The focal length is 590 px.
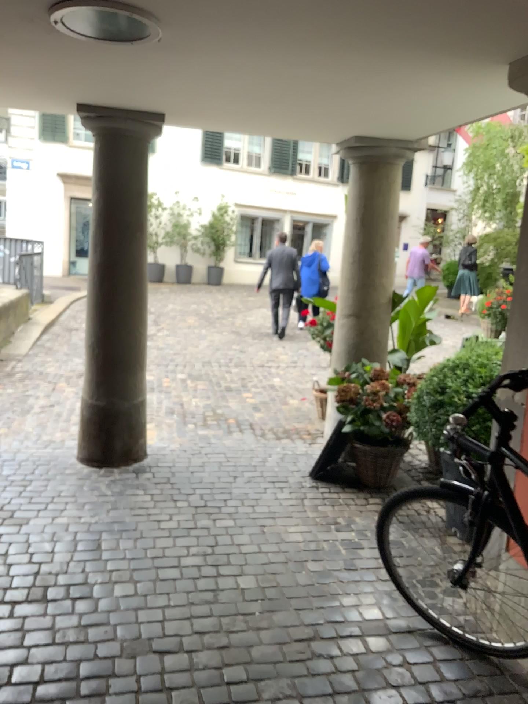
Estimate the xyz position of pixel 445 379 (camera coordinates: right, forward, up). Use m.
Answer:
(0.91, 2.94, -0.18)

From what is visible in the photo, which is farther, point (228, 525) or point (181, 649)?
point (228, 525)

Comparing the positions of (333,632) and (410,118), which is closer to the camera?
(333,632)

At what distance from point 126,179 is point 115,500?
190 cm

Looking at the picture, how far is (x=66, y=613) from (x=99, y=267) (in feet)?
6.78

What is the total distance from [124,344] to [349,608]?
2104mm

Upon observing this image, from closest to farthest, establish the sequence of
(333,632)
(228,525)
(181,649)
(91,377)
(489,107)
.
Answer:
(181,649) → (333,632) → (489,107) → (228,525) → (91,377)

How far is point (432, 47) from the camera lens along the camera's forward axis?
80.6 inches

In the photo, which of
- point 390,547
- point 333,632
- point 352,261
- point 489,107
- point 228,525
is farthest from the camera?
point 352,261

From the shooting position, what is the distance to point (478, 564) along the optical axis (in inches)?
84.9

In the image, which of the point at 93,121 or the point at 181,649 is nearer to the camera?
the point at 181,649

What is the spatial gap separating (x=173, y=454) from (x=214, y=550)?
136 centimetres

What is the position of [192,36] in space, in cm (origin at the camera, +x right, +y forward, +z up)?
(-25, 209, 110)

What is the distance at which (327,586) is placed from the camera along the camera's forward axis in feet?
8.32

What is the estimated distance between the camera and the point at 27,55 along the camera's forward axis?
8.18 ft

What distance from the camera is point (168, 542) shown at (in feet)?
9.20

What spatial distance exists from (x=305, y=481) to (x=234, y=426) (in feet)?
3.70

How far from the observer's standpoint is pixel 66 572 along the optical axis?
250cm

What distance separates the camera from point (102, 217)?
3590 mm

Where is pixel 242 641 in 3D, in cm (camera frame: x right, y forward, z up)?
(-8, 214, -108)

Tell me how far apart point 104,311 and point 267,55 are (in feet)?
6.39

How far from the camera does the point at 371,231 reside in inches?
154

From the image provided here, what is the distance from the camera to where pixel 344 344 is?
406cm
